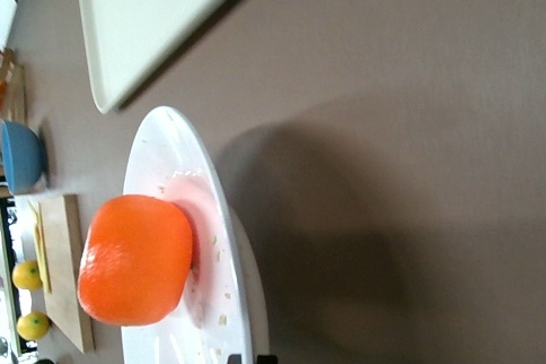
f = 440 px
<question>If I'm looking through this camera, how far away is the cutting board at (x=60, y=210) (cm)? Round it.</question>
<answer>~65 cm</answer>
<question>So how far is the plate at (x=175, y=357) from the orange at (x=135, y=266) (cm)? Round it.</question>
<answer>~8 cm</answer>
<question>the depth at the plate at (x=175, y=357) (cm)? Round it.</question>
<answer>~29 cm</answer>
<question>Does the orange at (x=135, y=266) stretch wider than 2.8 cm? Yes or no?</question>
<answer>yes</answer>
